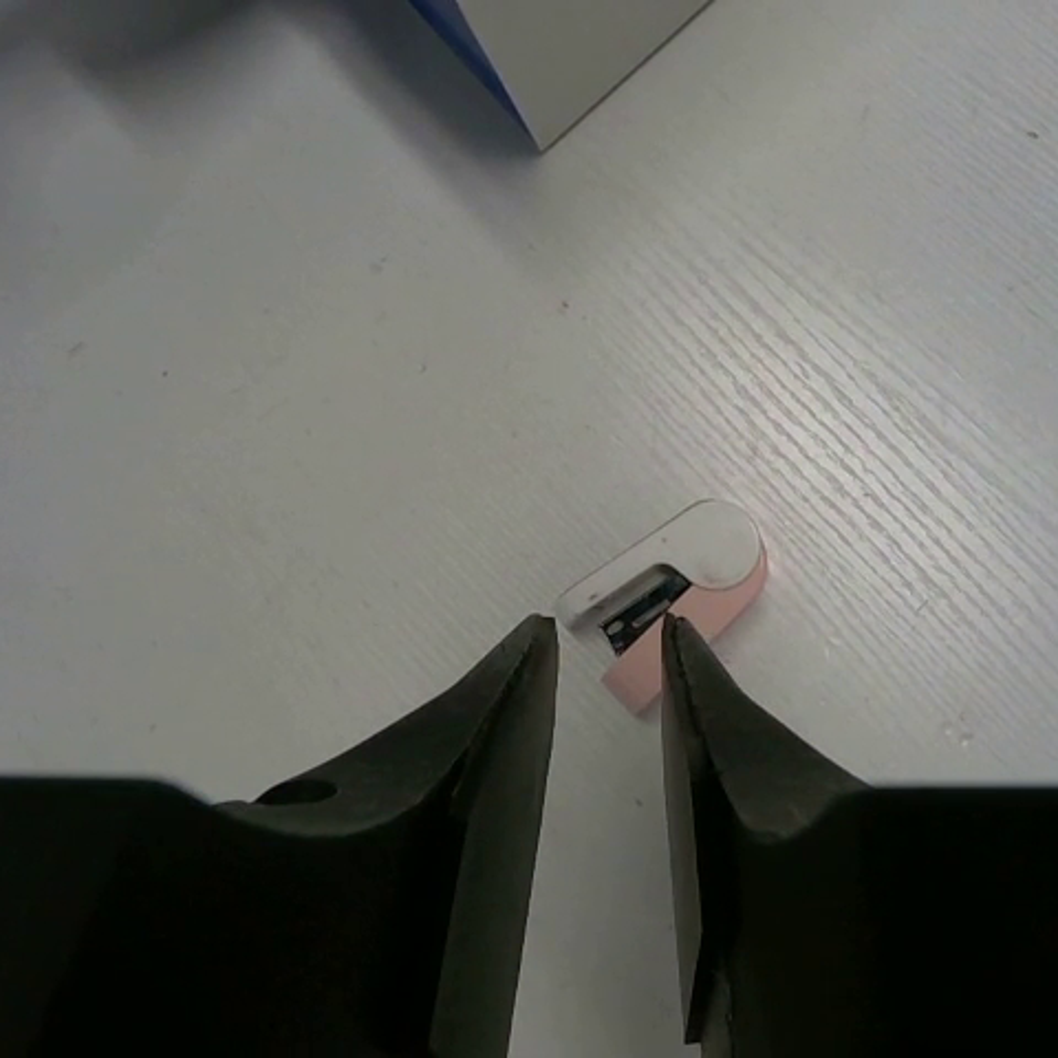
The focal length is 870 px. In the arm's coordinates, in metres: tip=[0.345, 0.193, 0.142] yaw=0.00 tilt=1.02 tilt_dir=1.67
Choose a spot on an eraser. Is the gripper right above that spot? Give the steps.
Eraser: at (677, 591)
Spot straight below the gripper: (688, 644)
Offset right in the image ≈ -0.001 m
Offset up in the image ≈ 0.015 m
Image right, in the arm's axes = (cos(yaw), sin(yaw)) = (cos(0.00), sin(0.00)) = (1.000, 0.000)
Image up, in the arm's axes = (-sin(yaw), cos(yaw)) = (0.000, 1.000)
Move = offset right × image right + offset up × image up = -0.001 × (1.000, 0.000) + 0.015 × (0.000, 1.000) = (-0.001, 0.015) m
New position = tip + move = (0.345, 0.193) + (-0.001, 0.015) = (0.344, 0.208) m
Length of the move = √((-0.001)² + 0.015²) = 0.015 m
Lined up (within 0.02 m)? 0.015 < 0.02, so yes
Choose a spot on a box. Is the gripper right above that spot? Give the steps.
Box: at (580, 54)
Spot straight below the gripper: (688, 644)
Offset right in the image ≈ -0.029 m
Offset up in the image ≈ 0.177 m
Image right, in the arm's axes = (cos(yaw), sin(yaw)) = (cos(0.00), sin(0.00)) = (1.000, 0.000)
Image up, in the arm's axes = (-sin(yaw), cos(yaw)) = (0.000, 1.000)
Move = offset right × image right + offset up × image up = -0.029 × (1.000, 0.000) + 0.177 × (0.000, 1.000) = (-0.029, 0.177) m
New position = tip + move = (0.345, 0.193) + (-0.029, 0.177) = (0.316, 0.370) m
Length of the move = √((-0.029)² + 0.177²) = 0.179 m
Lined up (within 0.02 m)? 0.179 ≥ 0.02, so no
